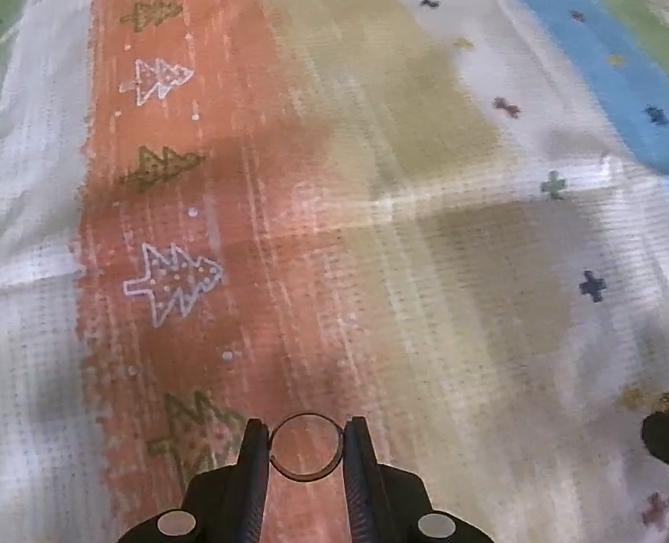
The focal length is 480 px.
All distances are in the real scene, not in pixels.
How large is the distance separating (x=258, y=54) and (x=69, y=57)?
123 millimetres

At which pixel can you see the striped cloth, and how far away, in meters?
(217, 129), 0.232 meters

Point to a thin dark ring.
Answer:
(307,449)

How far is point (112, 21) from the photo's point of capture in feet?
0.875

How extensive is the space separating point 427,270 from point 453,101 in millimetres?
108

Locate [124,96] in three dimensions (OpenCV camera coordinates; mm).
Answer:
(-115, -100, 238)

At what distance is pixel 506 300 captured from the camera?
204 mm

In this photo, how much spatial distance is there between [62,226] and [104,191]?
0.027 metres

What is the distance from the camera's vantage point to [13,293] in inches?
7.01

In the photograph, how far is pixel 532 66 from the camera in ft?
0.911

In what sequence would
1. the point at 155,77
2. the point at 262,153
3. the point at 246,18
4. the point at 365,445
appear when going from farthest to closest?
the point at 246,18
the point at 155,77
the point at 262,153
the point at 365,445

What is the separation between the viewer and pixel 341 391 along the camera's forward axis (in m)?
0.181

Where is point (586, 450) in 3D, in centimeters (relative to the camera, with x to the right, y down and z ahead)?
(11.1, 7.5, 17.8)

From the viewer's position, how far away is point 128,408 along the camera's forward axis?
6.56 inches

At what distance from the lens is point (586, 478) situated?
173 millimetres

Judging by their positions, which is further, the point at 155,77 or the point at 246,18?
the point at 246,18

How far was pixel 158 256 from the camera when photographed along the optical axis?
0.196 meters

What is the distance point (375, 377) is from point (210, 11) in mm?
250

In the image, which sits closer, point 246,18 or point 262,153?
point 262,153
